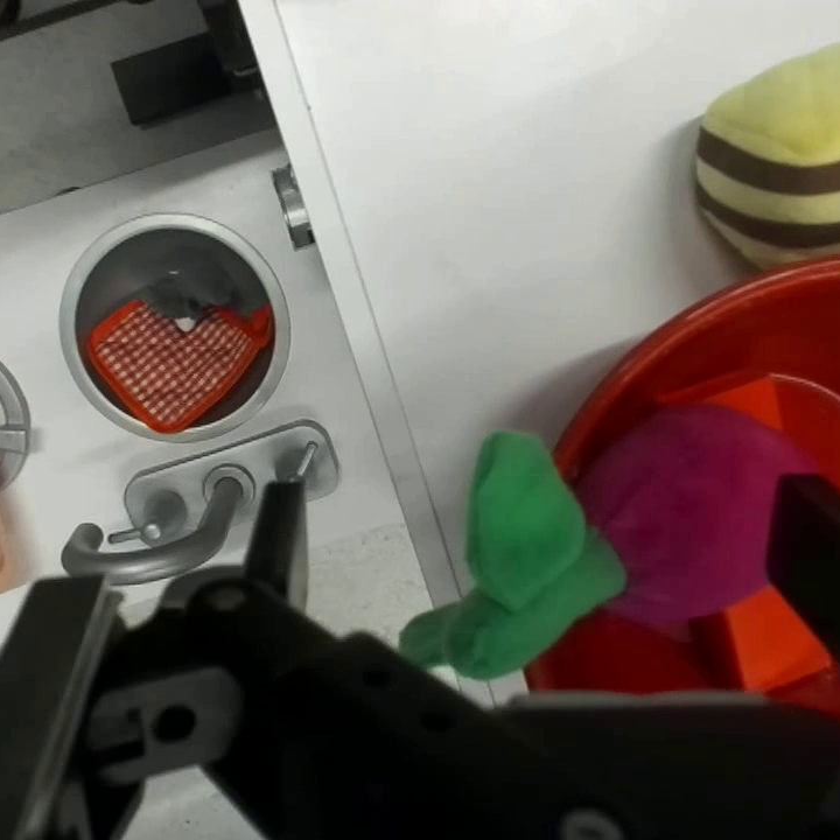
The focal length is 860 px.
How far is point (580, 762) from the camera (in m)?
0.08
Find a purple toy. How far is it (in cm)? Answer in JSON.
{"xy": [677, 488], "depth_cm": 19.8}
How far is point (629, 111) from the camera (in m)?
0.23
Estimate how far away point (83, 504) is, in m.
0.63
